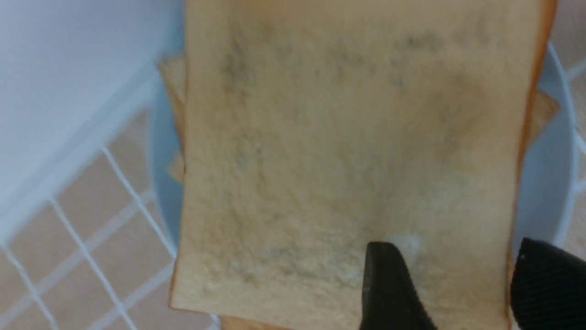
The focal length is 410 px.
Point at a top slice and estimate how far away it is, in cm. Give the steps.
Location: (348, 138)
Endpoints: (183, 152), (518, 169)
Size in pixels = √((518 - 183)² + (169 - 152)²) = 335 px
Real size ≈ 11.2 cm
Depth = focal length × real size / size in pixels = 410 × 11.2 / 335 = 13.7 cm
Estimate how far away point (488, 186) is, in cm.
13.3
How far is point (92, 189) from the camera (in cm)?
23.4
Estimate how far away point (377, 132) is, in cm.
13.8
